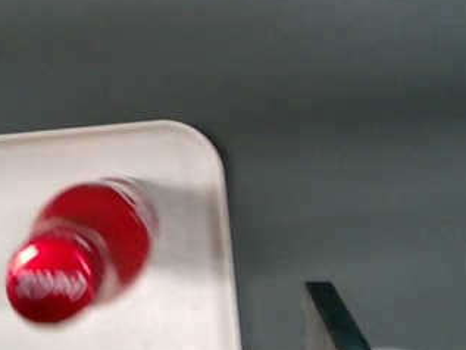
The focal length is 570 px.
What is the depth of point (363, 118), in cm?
35.3
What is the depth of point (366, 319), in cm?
33.7
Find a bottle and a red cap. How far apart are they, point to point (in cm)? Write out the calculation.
Bottle: pixel (88, 244), depth: about 19.8 cm
Red cap: pixel (56, 271), depth: about 19.0 cm
Offset in the image plane: about 1.2 cm
Depth offset = 19.8 - 19.0 = 0.8 cm
Straight-line distance = sqrt(offset in the image plane^2 + depth offset^2) = sqrt(1.2^2 + 0.8^2) = 1.4 cm
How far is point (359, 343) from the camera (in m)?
0.11
